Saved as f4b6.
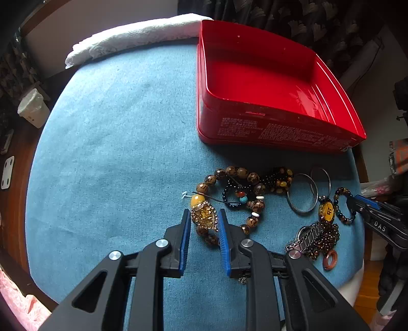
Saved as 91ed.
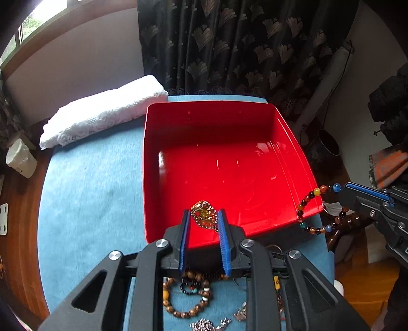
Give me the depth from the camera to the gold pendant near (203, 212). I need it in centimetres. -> 12.2cm
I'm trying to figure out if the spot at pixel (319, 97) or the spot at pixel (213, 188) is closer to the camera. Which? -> The spot at pixel (213, 188)
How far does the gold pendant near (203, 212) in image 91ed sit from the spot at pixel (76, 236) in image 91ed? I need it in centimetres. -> 22.9cm
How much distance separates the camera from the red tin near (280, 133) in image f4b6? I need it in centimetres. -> 14.1cm
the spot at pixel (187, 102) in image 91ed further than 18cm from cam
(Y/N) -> Y
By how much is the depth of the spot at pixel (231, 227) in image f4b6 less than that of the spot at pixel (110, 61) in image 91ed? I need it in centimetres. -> 44.9cm
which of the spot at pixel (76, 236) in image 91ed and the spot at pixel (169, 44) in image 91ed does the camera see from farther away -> The spot at pixel (169, 44) in image 91ed
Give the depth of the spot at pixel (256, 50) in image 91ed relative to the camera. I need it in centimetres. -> 66.5cm
